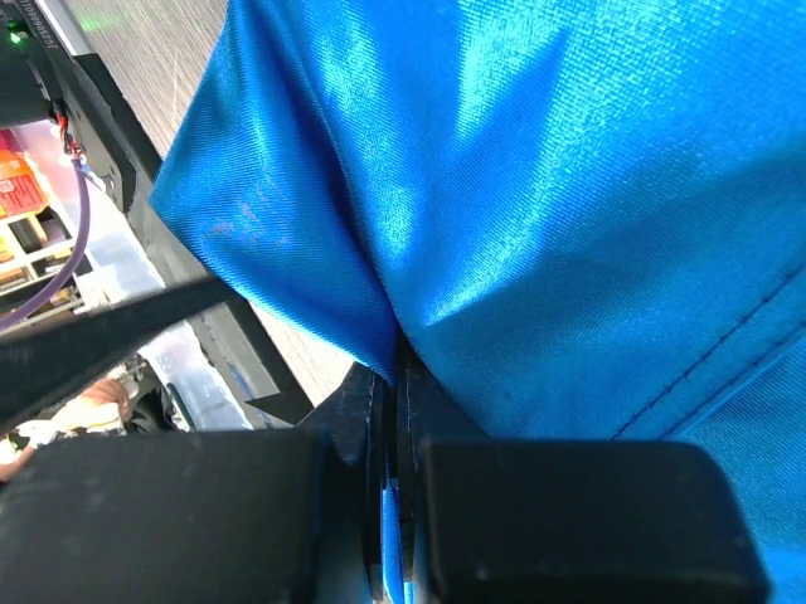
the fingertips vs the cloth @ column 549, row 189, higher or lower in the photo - Lower.
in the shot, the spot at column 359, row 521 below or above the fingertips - Below.
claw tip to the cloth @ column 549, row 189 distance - 0.083 metres.
